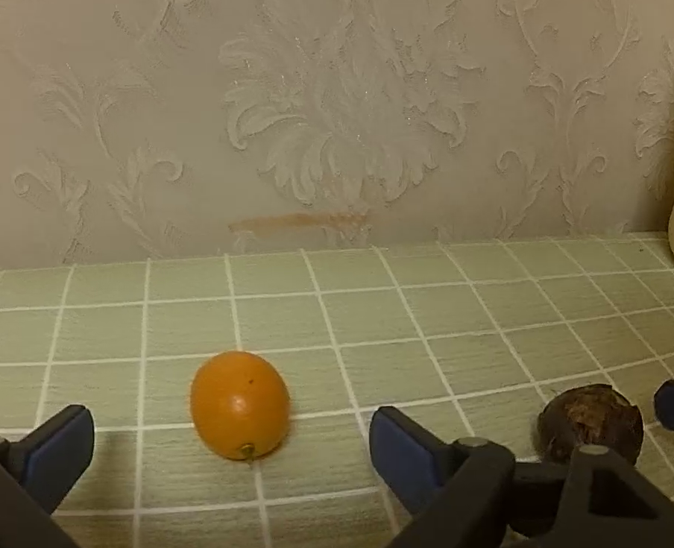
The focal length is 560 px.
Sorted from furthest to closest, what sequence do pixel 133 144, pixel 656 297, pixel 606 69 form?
1. pixel 606 69
2. pixel 656 297
3. pixel 133 144

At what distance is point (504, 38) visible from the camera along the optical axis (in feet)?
0.90

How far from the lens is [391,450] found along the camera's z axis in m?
0.13

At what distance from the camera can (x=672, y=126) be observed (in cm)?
32.9

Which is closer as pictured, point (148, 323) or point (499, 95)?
point (148, 323)

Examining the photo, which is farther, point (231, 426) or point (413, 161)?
point (413, 161)

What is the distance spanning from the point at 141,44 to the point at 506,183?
0.710ft

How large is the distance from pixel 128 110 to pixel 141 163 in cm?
2.8

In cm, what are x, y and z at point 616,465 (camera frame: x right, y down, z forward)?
(5.3, 3.4, 8.9)

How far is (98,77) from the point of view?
231 mm

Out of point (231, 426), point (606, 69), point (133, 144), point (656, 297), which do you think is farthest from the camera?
point (606, 69)

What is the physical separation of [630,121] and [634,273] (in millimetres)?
102

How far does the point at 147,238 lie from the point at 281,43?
12.2 cm

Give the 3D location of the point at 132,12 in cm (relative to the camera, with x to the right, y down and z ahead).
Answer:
(-8.9, -12.1, 22.1)

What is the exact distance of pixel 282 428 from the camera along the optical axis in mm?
166

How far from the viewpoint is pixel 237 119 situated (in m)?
0.26

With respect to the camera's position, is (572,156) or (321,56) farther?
(572,156)

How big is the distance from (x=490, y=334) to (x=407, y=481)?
12.7 centimetres

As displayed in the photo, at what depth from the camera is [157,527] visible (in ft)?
0.47

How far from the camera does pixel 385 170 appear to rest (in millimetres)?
296

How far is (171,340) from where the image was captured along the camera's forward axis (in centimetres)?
21.2

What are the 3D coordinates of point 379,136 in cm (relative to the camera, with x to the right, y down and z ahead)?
(2.3, -7.2, 28.5)
